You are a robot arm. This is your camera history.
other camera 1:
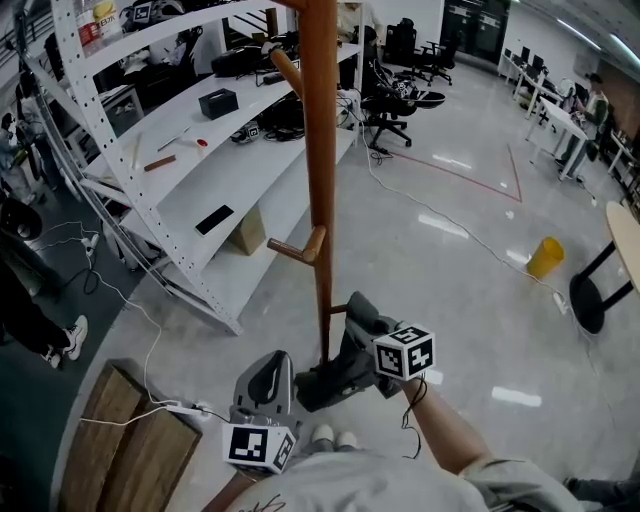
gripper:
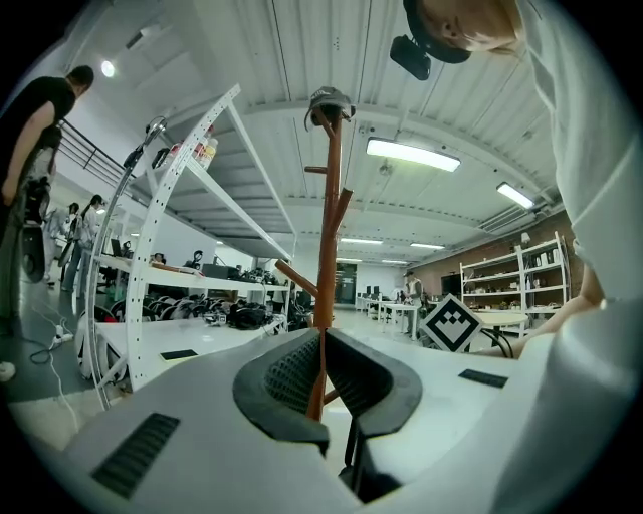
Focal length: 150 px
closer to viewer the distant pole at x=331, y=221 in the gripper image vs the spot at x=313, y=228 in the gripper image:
the distant pole at x=331, y=221 in the gripper image
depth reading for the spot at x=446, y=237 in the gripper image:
4.0 m
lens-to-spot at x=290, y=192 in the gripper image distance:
2.9 m
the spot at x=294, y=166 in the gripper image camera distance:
2.2 m
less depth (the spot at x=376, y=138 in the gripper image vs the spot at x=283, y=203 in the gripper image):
the spot at x=376, y=138 in the gripper image
